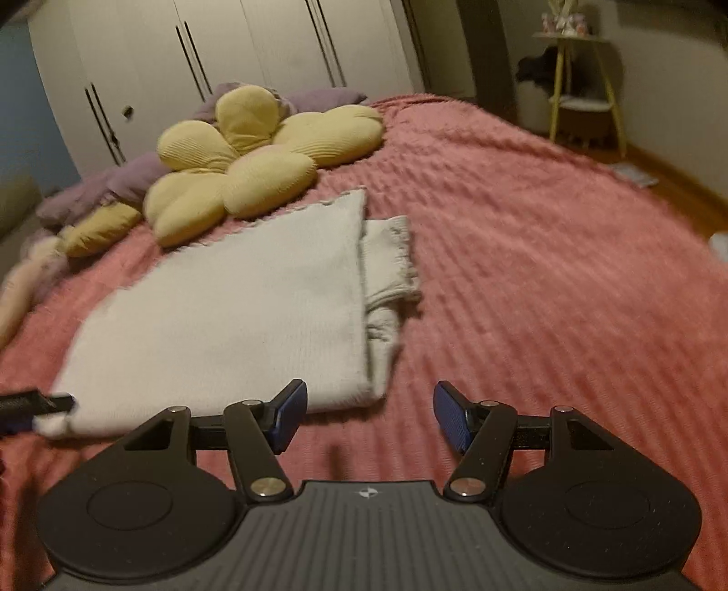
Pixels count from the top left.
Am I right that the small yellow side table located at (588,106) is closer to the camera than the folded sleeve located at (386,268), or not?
no

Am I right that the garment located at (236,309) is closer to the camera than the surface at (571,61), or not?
yes

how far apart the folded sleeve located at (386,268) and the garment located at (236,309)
13.4 cm

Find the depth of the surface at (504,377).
16.9 cm

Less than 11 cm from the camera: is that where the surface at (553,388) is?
no

